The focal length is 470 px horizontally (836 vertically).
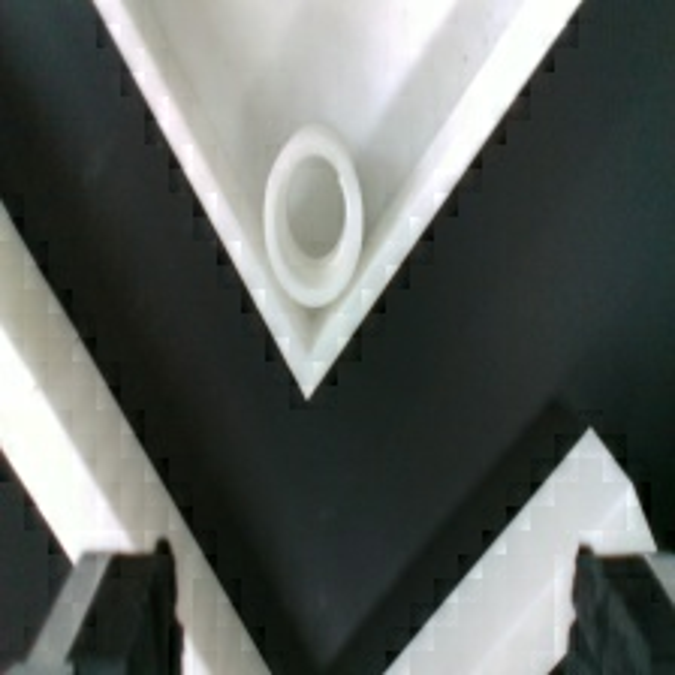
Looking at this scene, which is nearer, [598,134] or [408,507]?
[598,134]

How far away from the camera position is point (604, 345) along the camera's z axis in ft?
0.628

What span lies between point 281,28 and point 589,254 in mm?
125

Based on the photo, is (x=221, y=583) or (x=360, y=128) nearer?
(x=360, y=128)

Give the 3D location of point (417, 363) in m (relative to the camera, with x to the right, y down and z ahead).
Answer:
(0.030, 0.007, 0.191)

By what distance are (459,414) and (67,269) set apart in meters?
0.156

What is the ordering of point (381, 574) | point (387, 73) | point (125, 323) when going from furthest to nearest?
point (381, 574), point (125, 323), point (387, 73)

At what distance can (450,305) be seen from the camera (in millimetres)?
187

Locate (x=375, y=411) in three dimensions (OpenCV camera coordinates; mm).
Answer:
(13, 18, 194)

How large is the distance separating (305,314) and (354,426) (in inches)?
1.78

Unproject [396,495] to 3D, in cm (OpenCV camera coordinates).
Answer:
(2.3, 3.9, 20.1)

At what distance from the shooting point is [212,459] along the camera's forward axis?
19.6cm

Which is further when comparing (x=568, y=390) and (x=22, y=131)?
(x=568, y=390)

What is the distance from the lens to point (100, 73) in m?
0.170

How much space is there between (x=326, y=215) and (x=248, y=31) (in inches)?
1.72

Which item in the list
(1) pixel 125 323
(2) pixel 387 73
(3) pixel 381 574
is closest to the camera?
(2) pixel 387 73

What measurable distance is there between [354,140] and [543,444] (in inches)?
4.21

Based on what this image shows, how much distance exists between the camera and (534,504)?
0.198m

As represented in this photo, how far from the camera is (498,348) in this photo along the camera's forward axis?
0.191 metres

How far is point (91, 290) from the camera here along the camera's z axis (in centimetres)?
18.3

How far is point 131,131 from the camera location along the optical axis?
0.569 ft

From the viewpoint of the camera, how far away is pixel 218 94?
16.4 cm

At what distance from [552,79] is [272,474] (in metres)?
0.138
